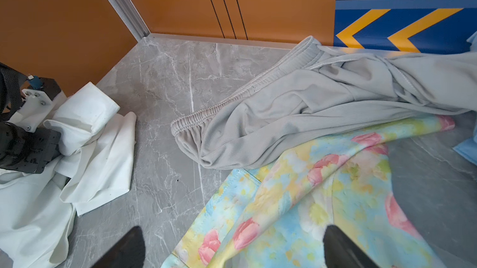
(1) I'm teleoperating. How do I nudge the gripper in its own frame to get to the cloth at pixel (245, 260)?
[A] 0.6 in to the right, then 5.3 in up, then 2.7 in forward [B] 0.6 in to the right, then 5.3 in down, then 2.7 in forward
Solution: B
